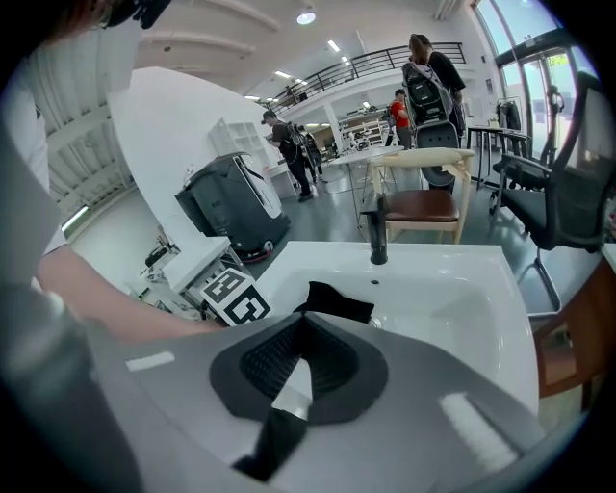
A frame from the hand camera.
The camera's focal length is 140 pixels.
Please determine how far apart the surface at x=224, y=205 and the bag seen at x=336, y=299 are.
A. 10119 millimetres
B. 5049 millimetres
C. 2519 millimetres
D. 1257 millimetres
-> D
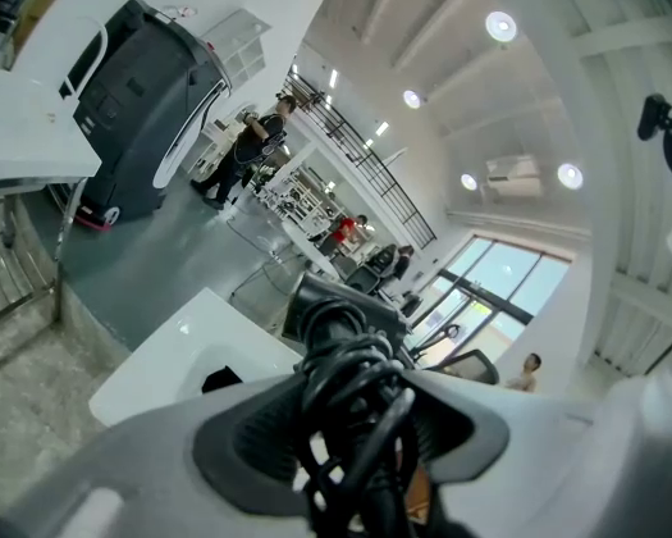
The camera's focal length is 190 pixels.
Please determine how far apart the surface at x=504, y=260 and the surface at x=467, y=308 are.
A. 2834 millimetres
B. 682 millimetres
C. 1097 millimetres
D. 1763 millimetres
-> D
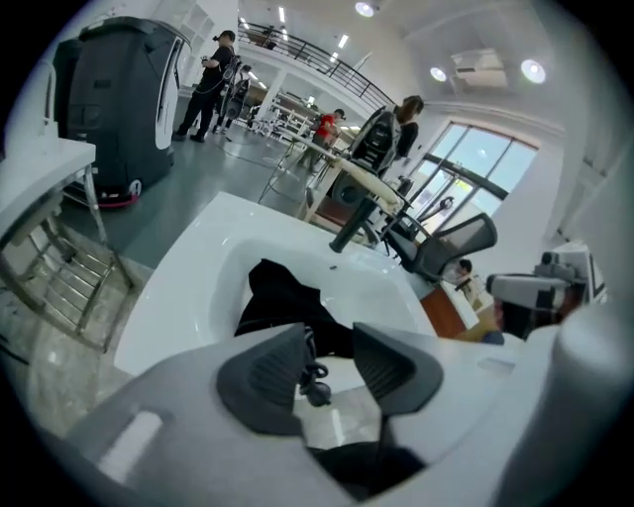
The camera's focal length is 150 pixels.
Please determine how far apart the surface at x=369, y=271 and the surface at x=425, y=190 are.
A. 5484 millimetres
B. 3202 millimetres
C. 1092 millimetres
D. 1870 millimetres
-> A
